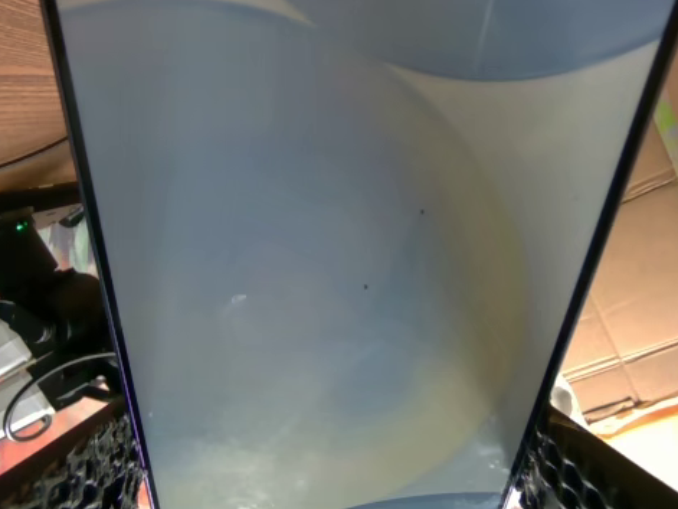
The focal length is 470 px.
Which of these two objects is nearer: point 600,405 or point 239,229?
point 239,229

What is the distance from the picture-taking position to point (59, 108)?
1.182 ft

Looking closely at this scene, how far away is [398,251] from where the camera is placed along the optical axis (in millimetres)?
71

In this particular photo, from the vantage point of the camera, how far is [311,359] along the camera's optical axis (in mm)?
80

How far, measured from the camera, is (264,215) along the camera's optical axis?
69 mm

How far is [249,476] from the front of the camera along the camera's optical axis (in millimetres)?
94

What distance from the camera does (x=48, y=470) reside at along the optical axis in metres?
0.063

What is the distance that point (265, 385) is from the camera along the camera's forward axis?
8.3 cm

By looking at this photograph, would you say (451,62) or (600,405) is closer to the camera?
(451,62)

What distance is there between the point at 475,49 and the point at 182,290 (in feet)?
0.182

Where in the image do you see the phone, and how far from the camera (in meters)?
[353,242], 0.071 meters

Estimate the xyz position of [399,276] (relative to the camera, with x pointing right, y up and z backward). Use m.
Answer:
(0.009, -0.003, -0.073)

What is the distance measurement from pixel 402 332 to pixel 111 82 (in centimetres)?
5.6

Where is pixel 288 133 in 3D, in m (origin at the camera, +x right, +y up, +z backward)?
(-0.007, 0.017, -0.064)

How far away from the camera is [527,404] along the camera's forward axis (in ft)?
0.273

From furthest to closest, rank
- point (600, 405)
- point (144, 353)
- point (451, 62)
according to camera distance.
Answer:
point (600, 405), point (144, 353), point (451, 62)

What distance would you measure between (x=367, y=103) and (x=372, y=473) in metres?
0.070
